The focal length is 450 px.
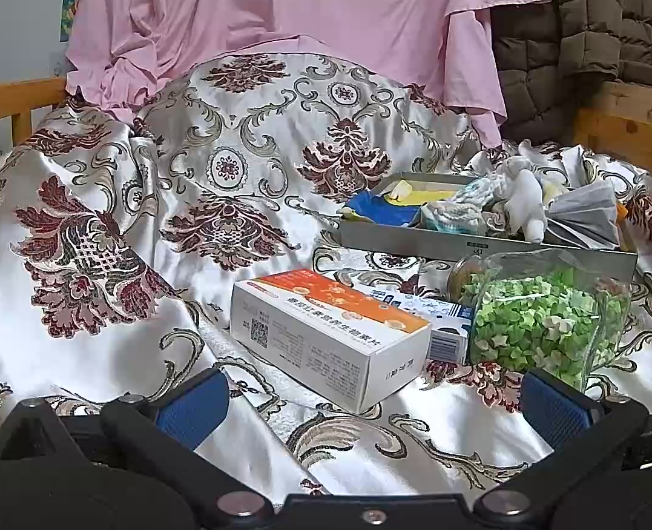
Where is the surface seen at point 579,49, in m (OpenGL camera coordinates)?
(0.479, 0.422, -0.705)

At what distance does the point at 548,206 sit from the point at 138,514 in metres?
0.530

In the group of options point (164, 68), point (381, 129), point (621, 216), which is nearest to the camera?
point (621, 216)

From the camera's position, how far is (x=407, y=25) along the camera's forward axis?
3.534 feet

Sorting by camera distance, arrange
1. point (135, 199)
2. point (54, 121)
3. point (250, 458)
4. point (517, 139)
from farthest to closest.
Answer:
point (517, 139) > point (54, 121) > point (135, 199) > point (250, 458)

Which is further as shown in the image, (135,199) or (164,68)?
(164,68)

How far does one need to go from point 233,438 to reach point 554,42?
0.988m

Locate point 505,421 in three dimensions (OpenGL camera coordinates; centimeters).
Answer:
(11.8, -10.6, -27.5)

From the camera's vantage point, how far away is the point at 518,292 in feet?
1.131

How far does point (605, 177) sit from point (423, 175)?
0.999 ft

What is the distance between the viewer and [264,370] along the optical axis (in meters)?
0.300

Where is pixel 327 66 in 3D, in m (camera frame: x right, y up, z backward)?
(-0.003, 0.391, -0.840)

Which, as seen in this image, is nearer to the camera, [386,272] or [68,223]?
[68,223]

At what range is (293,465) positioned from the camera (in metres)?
0.199

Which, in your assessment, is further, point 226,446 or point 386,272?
point 386,272

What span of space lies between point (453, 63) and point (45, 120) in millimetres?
804

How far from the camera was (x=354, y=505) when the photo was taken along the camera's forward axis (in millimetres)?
61

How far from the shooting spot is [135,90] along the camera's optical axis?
0.850 m

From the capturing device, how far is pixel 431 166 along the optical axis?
2.497ft

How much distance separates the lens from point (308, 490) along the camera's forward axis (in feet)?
0.618

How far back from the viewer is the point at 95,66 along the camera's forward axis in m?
0.983

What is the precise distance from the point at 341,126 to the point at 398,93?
14.8 cm

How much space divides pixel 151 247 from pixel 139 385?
169 mm
